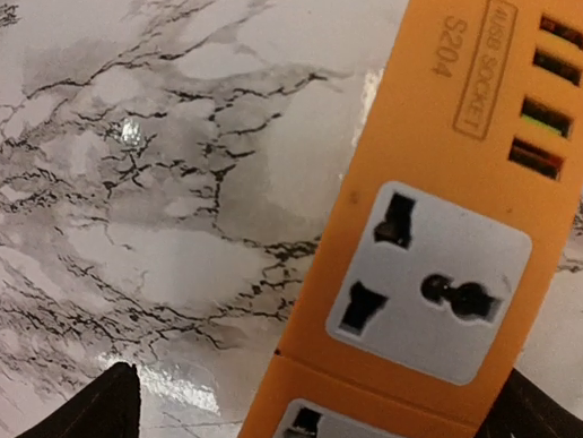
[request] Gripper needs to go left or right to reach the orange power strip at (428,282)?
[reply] right
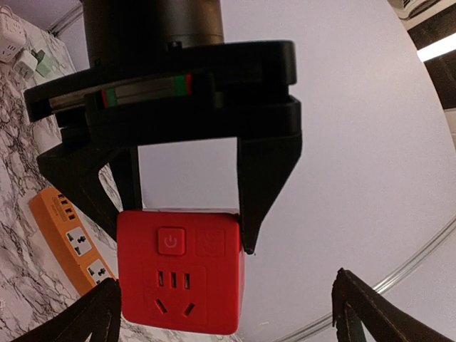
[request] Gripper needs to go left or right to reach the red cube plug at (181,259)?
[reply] left
